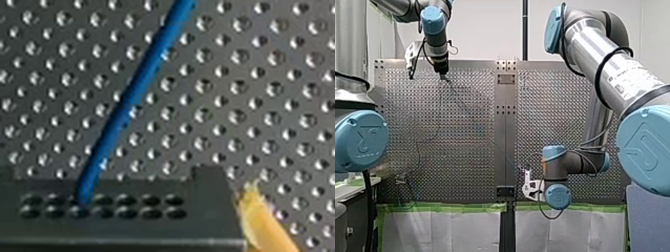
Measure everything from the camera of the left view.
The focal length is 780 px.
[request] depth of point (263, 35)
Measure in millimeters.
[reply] 437 millimeters
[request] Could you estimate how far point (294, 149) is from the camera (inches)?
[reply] 18.7 inches
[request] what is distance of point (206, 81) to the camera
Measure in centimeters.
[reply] 46.2 centimeters
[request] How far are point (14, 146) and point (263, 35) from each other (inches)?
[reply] 6.9 inches
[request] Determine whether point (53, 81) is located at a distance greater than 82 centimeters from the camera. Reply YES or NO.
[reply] NO
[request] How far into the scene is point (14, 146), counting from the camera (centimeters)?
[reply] 49.6 centimeters
